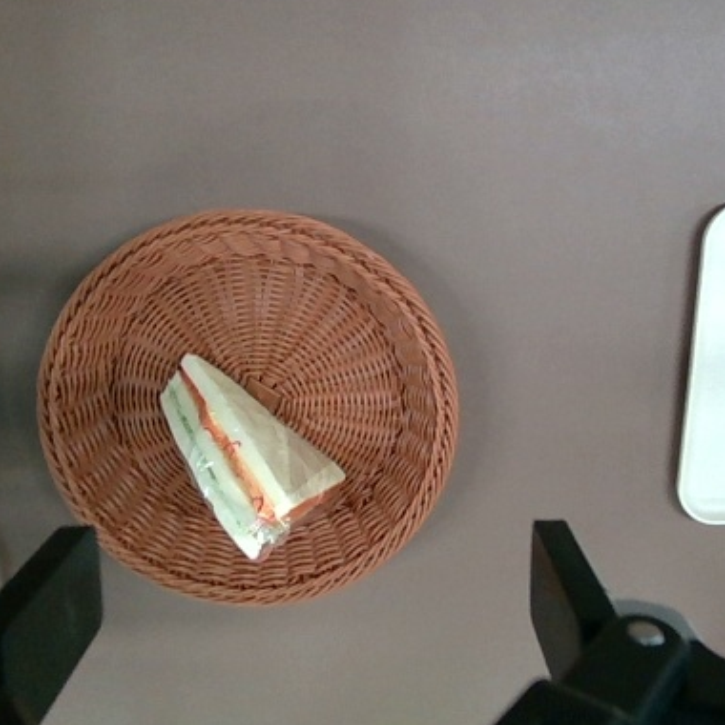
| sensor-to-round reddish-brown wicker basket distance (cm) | 54.0 |
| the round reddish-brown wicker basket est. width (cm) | 29.0 |
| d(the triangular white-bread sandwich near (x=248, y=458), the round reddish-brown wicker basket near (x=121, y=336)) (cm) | 14.5 |
